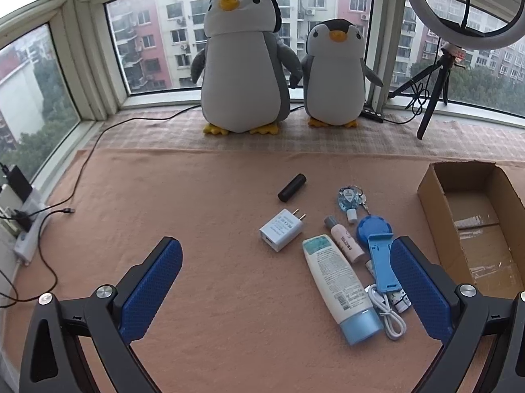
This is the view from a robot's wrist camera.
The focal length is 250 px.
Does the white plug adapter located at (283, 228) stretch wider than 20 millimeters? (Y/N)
Y
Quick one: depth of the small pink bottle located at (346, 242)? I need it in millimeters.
288 millimeters
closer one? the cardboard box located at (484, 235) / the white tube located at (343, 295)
the white tube
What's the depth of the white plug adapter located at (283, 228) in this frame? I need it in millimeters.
299 millimeters
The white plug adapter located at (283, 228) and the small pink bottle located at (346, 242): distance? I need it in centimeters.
8.0 centimeters
